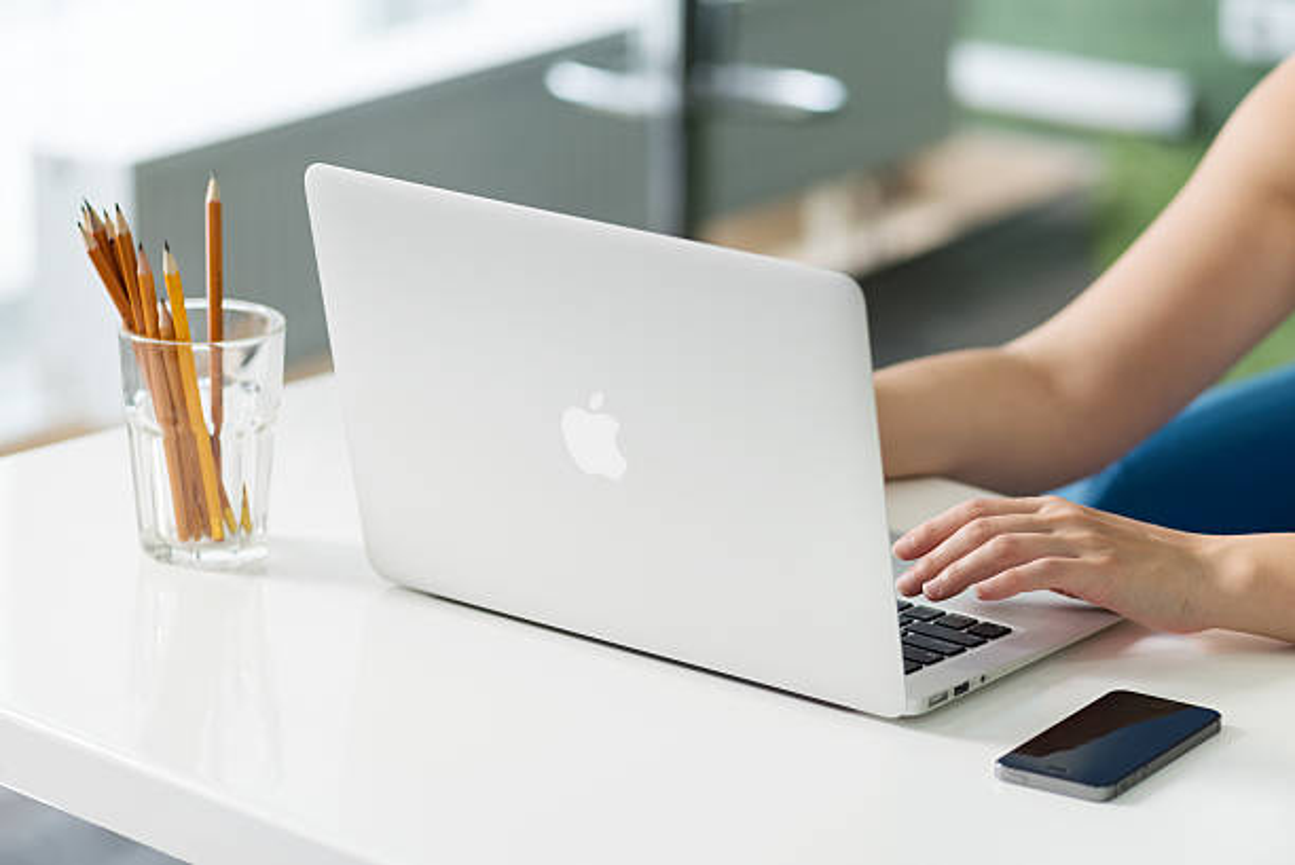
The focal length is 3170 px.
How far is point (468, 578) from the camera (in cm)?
157.9
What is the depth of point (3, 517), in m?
1.711
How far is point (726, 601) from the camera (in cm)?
147.8
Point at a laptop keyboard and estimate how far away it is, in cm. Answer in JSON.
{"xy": [940, 635], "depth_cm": 153.2}
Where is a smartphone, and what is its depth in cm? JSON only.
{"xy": [1107, 745], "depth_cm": 143.3}
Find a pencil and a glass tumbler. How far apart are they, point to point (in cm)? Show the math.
Pencil: at (216, 309), depth ≈ 162.4 cm
Glass tumbler: at (204, 434), depth ≈ 161.4 cm
Offset in the image plane ≈ 6.4 cm
Depth offset = 162.4 - 161.4 = 1.0 cm
Straight-line distance = √(offset in the image plane² + depth offset²) = √(6.4² + 1.0²) = 6.5 cm
